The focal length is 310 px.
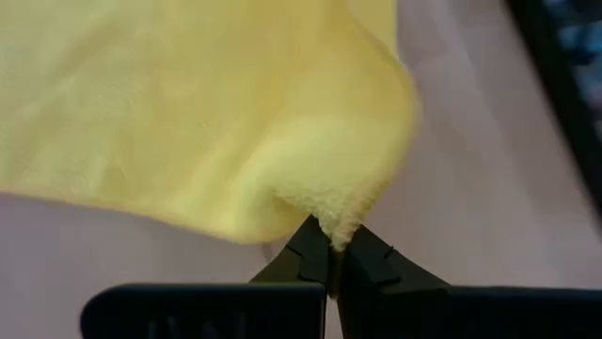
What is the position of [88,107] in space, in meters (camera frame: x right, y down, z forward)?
(-0.130, -0.039, 0.182)

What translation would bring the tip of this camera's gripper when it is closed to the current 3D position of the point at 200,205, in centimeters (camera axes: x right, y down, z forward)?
(-7.2, 0.1, 7.2)

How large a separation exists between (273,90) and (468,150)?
142 mm

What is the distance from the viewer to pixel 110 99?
0.601 ft

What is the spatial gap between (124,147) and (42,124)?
51 millimetres

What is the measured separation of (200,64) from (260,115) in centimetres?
4.9

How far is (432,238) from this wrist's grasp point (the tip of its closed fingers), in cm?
12.6

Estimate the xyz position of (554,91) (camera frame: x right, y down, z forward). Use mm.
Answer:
(187, -60, 225)

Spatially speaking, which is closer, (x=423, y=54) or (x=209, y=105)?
(x=209, y=105)

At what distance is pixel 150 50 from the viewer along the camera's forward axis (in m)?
0.187

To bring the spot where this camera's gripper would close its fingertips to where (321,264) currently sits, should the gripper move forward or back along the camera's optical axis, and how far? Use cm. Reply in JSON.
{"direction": "back", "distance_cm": 4.2}

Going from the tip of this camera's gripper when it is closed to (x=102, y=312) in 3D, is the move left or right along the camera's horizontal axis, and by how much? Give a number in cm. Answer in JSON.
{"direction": "left", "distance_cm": 3.4}

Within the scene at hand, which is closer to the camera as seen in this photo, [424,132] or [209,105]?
[209,105]

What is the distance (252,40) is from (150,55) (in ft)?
0.208

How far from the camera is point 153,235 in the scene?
7.21 inches

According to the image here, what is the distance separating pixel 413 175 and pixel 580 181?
5.07 inches

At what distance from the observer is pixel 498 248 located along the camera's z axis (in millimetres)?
210

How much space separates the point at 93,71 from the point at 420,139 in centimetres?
21.5

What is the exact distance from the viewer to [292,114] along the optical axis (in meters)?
0.187

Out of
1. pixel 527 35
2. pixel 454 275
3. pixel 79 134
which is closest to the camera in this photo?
pixel 79 134

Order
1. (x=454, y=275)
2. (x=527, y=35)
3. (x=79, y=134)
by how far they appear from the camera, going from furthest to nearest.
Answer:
(x=527, y=35), (x=454, y=275), (x=79, y=134)

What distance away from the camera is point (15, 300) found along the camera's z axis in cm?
17.7

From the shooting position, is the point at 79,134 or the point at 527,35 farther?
the point at 527,35

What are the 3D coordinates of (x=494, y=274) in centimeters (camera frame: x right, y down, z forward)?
(13.1, 7.0, 20.8)

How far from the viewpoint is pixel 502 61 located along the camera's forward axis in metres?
0.223

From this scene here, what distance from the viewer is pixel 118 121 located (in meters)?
0.182

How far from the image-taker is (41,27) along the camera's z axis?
0.185 metres
